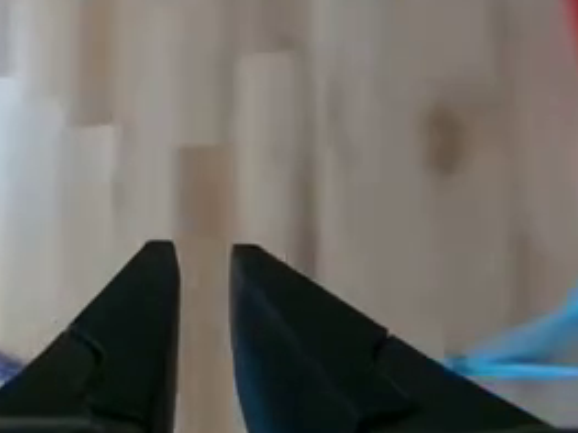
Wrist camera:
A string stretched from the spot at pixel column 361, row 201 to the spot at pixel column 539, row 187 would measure 0.08 meters.
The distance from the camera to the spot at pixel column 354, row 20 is 0.39 meters.
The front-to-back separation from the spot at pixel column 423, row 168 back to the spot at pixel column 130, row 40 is 0.07 meters.
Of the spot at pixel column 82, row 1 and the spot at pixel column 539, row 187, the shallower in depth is the spot at pixel column 539, row 187.
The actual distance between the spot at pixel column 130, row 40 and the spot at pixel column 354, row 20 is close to 0.14 meters.
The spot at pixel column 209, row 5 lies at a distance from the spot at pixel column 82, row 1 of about 0.10 meters.
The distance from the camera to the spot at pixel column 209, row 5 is 0.42 meters.
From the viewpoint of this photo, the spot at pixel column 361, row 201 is 0.38 meters away.
